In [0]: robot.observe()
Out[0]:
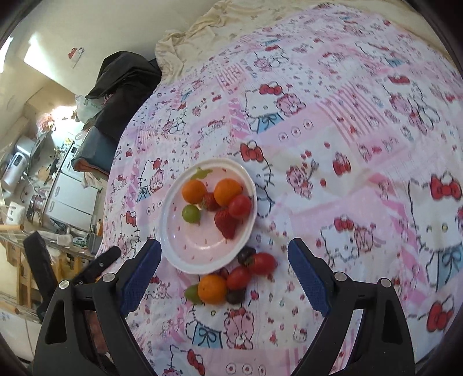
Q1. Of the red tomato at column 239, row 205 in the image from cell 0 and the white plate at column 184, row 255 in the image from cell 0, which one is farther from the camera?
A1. Looks like the white plate.

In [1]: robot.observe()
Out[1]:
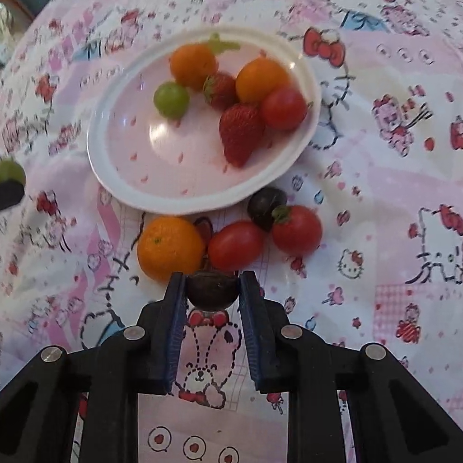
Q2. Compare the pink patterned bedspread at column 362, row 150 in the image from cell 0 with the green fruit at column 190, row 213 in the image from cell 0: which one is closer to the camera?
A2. That's the pink patterned bedspread.

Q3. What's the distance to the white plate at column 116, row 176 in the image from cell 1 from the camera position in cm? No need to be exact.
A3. I'd estimate 21 centimetres.

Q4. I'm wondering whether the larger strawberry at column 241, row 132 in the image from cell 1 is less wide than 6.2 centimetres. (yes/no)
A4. Yes.

